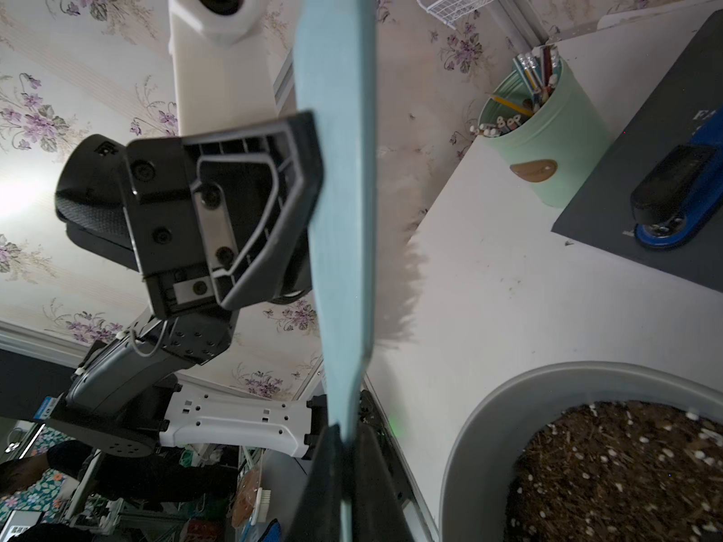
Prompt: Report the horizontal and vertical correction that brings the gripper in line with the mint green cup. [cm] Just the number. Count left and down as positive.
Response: -25.0, -5.7

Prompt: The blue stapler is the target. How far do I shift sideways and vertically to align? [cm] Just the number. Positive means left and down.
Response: -28.3, -4.4

